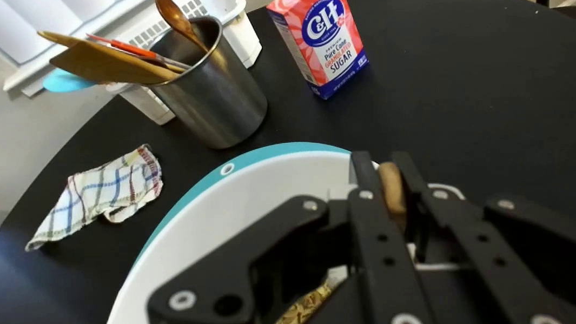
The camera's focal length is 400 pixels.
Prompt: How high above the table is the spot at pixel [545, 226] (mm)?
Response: 303 millimetres.

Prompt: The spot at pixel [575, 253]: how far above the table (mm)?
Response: 302 millimetres.

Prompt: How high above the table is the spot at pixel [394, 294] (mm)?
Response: 334 millimetres.

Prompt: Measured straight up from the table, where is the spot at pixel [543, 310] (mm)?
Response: 328 millimetres.

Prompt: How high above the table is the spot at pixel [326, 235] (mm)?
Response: 312 millimetres.

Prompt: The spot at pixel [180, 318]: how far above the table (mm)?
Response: 349 millimetres.

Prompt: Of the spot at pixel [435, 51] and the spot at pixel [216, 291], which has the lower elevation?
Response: The spot at pixel [435, 51].

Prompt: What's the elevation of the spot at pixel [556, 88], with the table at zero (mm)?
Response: 0 millimetres.

